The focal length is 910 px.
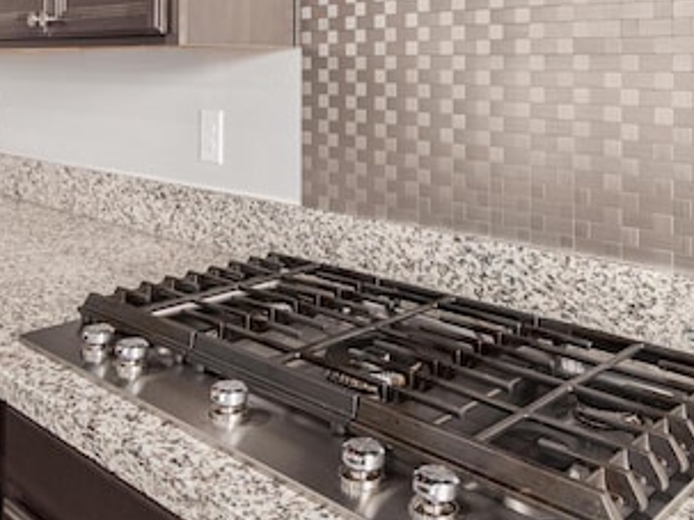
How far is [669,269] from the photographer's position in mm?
1231

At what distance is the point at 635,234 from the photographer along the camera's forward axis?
1.26 metres

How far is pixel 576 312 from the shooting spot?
1318 millimetres

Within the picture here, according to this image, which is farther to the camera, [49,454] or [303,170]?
[303,170]

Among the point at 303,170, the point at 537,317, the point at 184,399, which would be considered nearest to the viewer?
the point at 184,399

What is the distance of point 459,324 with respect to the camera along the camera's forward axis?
1.27m

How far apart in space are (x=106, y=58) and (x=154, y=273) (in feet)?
2.54

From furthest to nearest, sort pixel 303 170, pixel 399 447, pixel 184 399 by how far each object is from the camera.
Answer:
pixel 303 170 → pixel 184 399 → pixel 399 447

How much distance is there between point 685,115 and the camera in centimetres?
118

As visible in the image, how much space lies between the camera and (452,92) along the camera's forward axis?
1.45m

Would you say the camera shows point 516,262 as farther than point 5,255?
No

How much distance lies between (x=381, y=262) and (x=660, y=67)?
0.58m

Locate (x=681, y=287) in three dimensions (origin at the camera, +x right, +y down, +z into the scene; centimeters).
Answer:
(44, 3, 121)

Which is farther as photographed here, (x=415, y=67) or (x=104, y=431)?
(x=415, y=67)

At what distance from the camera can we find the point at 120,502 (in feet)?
3.46

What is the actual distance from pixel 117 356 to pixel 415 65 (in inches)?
26.8

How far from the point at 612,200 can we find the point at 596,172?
45mm

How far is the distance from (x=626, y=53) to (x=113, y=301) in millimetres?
811

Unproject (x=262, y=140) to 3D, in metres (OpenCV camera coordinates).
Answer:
(-0.17, -0.24, 1.83)

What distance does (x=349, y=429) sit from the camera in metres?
0.98

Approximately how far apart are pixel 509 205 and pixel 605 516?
0.69 metres

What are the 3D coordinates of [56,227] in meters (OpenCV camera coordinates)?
(-0.69, -0.08, 2.17)

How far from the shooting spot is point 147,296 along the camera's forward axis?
139cm
